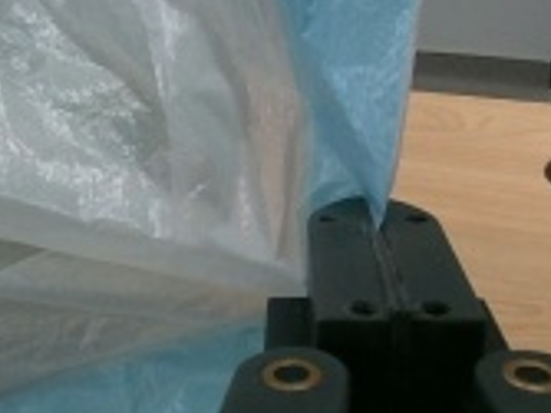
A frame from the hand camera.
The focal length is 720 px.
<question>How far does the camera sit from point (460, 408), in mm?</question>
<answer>~80 mm</answer>
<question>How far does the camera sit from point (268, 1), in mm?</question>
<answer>~137 mm</answer>
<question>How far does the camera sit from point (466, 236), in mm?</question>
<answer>~402 mm</answer>
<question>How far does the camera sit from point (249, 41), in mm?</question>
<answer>~144 mm</answer>
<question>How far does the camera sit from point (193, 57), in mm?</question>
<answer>~144 mm</answer>
